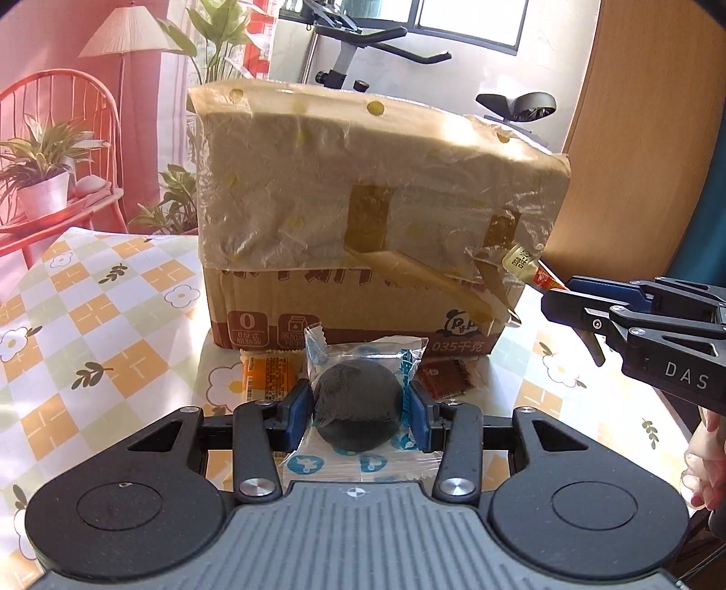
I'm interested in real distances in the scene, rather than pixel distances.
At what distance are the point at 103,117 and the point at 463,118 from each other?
78.2 centimetres

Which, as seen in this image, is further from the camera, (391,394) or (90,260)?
(90,260)

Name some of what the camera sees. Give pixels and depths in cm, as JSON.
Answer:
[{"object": "box", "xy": [363, 218], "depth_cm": 22.9}, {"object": "table", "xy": [91, 327], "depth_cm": 28.4}]

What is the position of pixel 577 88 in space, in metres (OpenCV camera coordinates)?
(0.746, -0.743, 0.784)

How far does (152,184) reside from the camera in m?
0.735

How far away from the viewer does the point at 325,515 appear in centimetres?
5.3

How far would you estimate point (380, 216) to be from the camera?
9.07 inches

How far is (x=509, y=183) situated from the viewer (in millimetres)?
223

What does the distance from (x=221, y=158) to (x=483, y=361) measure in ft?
1.028

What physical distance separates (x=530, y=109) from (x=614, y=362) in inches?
25.77

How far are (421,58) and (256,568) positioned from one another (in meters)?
1.372

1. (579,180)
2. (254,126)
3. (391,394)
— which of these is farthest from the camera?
(579,180)

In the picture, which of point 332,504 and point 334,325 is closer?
point 332,504

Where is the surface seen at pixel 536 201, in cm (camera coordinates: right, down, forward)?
(14.4, -8.5, 23.6)

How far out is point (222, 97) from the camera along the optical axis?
6.66 inches

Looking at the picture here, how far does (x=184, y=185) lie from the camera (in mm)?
831

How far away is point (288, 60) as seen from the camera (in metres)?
1.197

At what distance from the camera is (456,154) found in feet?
0.668
